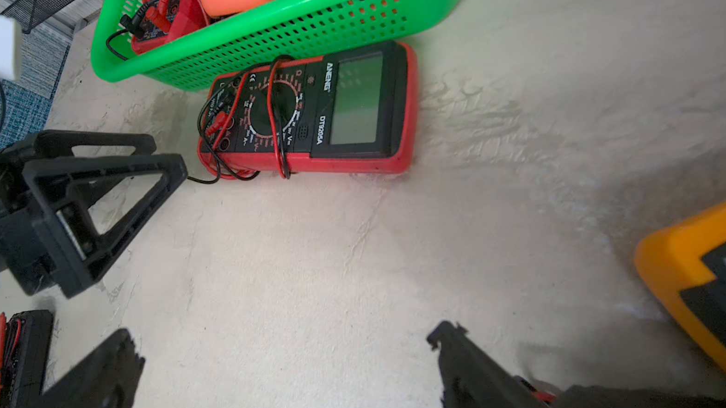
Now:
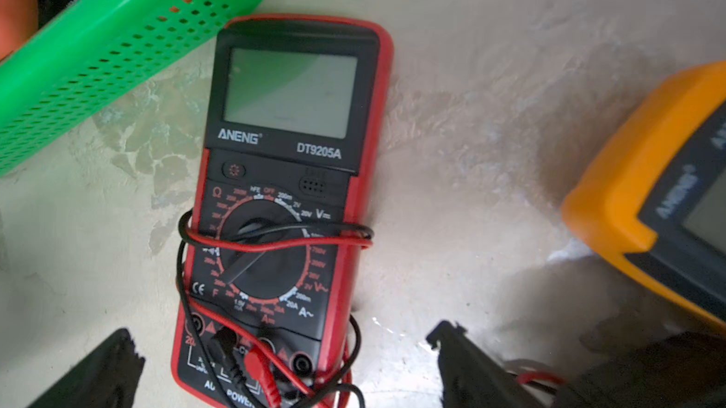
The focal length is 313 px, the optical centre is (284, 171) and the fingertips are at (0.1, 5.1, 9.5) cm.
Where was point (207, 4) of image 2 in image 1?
[393, 12]
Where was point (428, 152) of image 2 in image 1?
[525, 177]
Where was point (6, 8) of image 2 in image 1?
out of view
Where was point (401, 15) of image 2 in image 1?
[542, 66]
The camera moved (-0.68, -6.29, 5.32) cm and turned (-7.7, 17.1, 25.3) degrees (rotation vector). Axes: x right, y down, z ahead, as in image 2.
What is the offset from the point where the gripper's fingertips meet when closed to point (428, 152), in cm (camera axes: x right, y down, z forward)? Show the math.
Match in image 1: (525, 177)
Lens distortion: small
Corrected for the turn = (525, 177) rotated by (7.7, -17.1, -25.3) degrees = (382, 66)
Parallax in y = 66 - 152 = -86 px
Pixels from centre = 66 - 171 = -105 px
Depth = (focal length * move down - pixels from centre * move ahead) / parallax = (313 * (-6.29) - (-105) * 5.32) / (-86) = (-1968.77 - (-558.6)) / (-86) = -1410.17 / (-86) = 16.4 cm
Right of the camera = (x - centre x) * depth / focal length = (428 - 284) * 16.4 / 313 = 7.5 cm
Down from the camera = (y - centre y) * depth / focal length = (152 - 171) * 16.4 / 313 = -1.0 cm
Offset = (right, down, depth) - fingertips = (7.5, -1.0, 16.4) - (0.1, 5.1, 9.5) = (7.4, -6.1, 6.9) cm
Is that point where the fingertips would close? no
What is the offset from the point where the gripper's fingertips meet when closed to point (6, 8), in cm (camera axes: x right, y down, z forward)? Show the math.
Match in image 1: out of view, so can't triangulate
Depth: about 14.6 cm
Right of the camera: about -13.0 cm
Down from the camera: about -7.1 cm
Offset = (right, down, depth) - fingertips = (-13.0, -7.1, 14.6) - (0.1, 5.1, 9.5) = (-13.1, -12.2, 5.1) cm
Is that point where the fingertips would close? no
